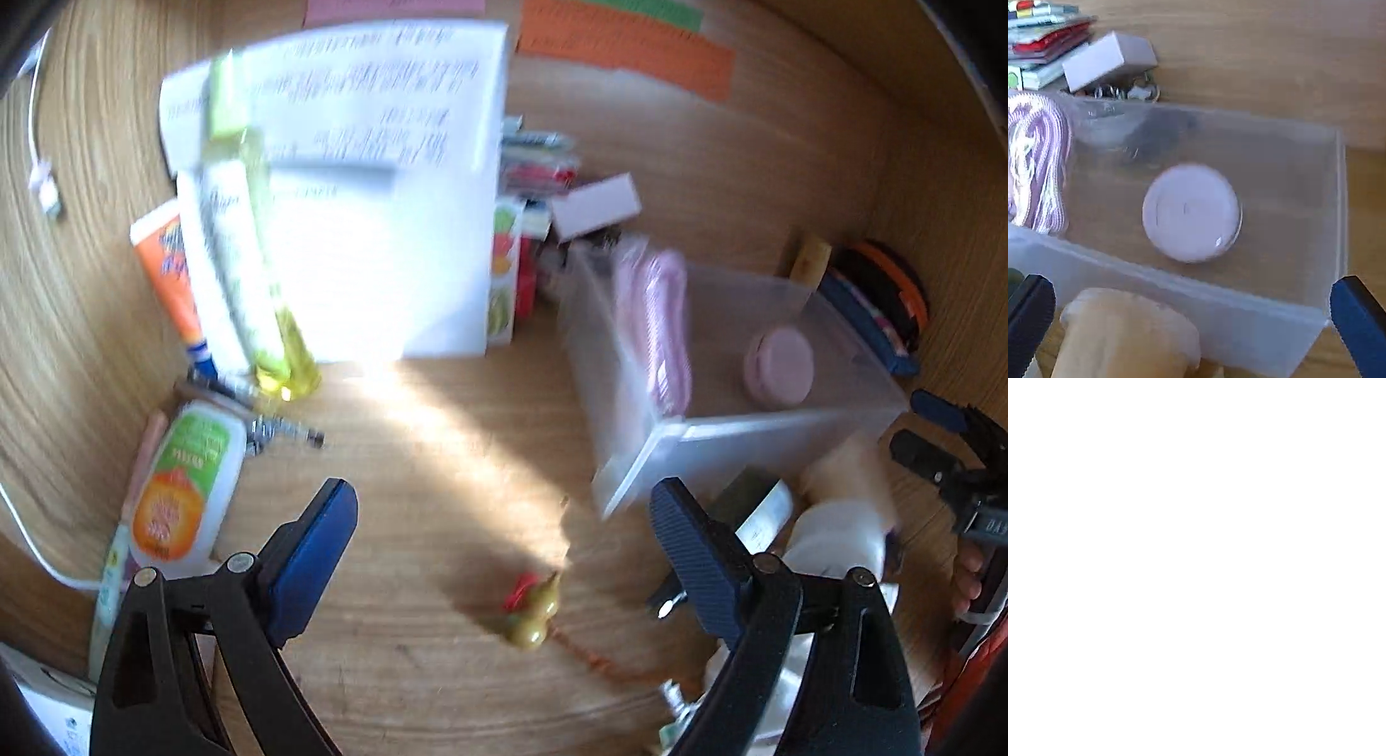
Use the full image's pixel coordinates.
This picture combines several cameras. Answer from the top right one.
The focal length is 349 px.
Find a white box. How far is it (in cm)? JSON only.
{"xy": [1106, 59], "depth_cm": 30.9}
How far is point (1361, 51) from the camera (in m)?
0.299
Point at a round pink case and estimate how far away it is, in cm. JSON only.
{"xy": [1191, 211], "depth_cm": 20.9}
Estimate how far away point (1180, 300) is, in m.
0.138
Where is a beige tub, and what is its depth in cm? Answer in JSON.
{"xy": [1117, 374], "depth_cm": 11.9}
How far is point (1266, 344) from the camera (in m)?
0.142
